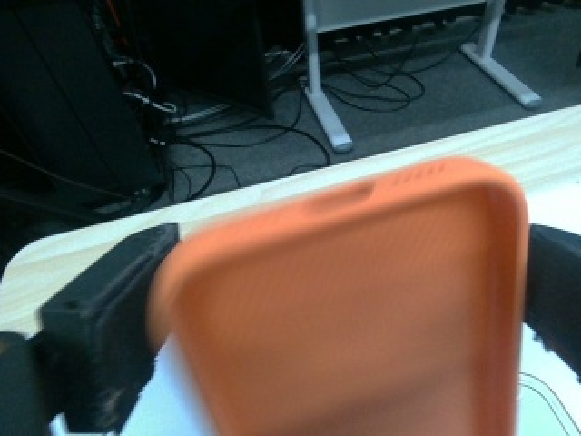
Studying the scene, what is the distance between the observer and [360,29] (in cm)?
177.8

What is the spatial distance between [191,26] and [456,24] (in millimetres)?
1277

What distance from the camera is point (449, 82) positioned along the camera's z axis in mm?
1504

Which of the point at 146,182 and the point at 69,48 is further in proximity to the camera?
the point at 146,182

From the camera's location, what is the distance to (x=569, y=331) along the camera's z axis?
0.247 ft

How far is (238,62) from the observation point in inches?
46.96

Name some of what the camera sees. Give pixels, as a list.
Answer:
- orange phone case [349,327]

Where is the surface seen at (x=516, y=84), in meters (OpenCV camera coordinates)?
(0.843, -0.498, 1.409)

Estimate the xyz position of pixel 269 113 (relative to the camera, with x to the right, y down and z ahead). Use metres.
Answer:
(-0.065, -0.336, 1.278)

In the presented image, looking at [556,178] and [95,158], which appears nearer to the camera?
[556,178]

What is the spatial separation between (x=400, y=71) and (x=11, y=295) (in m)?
1.60

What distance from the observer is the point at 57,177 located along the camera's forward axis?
3.601ft

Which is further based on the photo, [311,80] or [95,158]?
[311,80]

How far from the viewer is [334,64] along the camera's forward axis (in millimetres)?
1682

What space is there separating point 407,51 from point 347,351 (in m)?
1.84

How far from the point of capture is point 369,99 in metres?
1.50

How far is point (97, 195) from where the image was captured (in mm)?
1182

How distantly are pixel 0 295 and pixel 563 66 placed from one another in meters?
1.90
